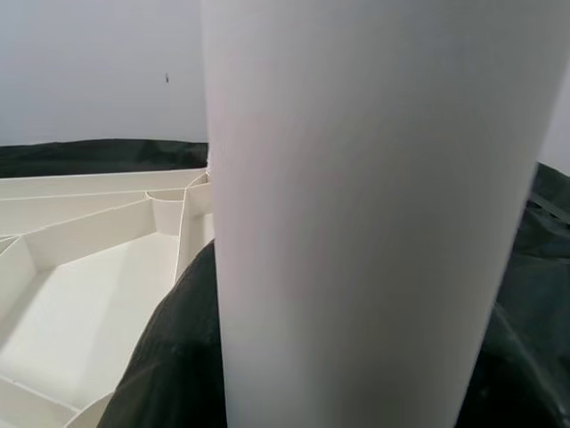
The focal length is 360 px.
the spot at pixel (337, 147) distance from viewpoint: 4.9 cm
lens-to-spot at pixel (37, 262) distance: 29.1 cm
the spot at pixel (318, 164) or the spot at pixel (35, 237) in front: The spot at pixel (318, 164)
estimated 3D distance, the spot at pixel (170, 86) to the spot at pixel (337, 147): 54.8 cm
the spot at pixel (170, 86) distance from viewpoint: 53.7 cm
